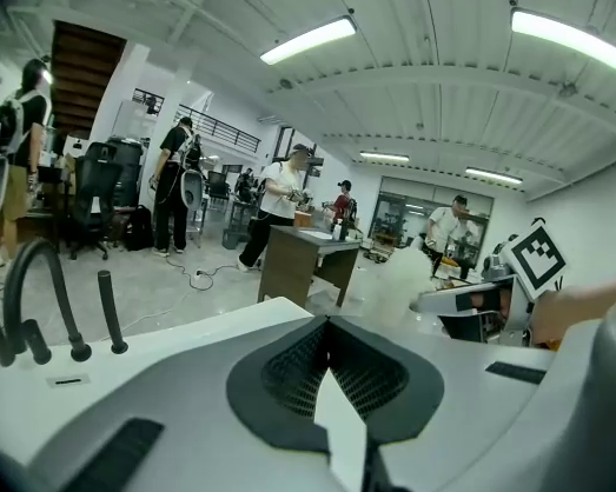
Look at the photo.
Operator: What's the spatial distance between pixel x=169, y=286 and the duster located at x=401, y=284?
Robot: ~1.86 m
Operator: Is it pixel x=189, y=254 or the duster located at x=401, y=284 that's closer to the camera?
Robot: That would be the duster located at x=401, y=284.
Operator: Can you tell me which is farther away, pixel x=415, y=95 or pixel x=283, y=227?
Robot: That's pixel x=415, y=95.
